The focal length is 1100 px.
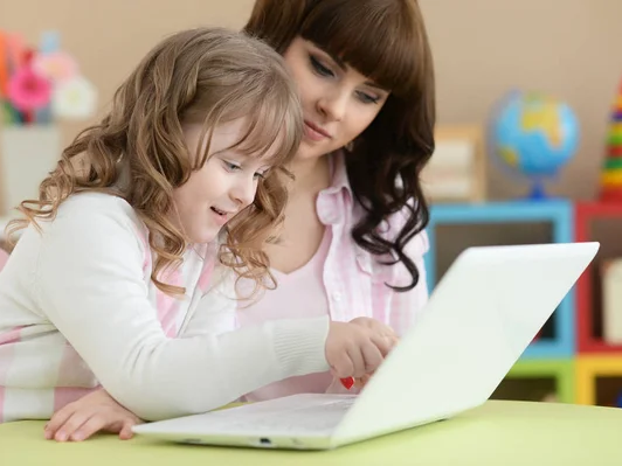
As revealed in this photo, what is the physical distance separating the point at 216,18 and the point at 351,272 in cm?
164

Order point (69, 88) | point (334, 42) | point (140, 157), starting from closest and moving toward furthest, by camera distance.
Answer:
point (140, 157) < point (334, 42) < point (69, 88)

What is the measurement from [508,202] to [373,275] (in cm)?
136

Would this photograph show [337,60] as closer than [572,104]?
Yes

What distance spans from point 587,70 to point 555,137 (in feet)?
1.32

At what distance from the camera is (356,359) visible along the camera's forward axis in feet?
3.06

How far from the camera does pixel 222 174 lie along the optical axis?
115 cm

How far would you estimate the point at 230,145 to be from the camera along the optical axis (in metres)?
1.14

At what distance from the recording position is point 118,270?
100cm

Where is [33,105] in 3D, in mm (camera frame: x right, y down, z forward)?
(-677, -311, 2689)

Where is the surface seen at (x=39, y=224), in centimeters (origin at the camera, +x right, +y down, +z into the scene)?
(-26, -1, 107)

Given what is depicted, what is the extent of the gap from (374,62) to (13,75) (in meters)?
1.53

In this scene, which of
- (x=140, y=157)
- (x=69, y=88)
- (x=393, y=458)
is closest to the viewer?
(x=393, y=458)

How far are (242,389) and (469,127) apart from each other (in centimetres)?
197

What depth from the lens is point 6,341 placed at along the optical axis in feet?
3.65

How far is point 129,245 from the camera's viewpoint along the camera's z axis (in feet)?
3.39

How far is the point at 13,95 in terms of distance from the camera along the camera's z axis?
8.78 ft

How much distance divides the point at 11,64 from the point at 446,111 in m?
1.17

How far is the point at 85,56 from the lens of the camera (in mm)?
3108

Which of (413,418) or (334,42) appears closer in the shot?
(413,418)

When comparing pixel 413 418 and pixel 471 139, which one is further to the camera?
pixel 471 139

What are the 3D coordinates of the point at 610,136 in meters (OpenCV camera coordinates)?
(0.78, -0.25, 2.85)

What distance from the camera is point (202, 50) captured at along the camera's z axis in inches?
46.8
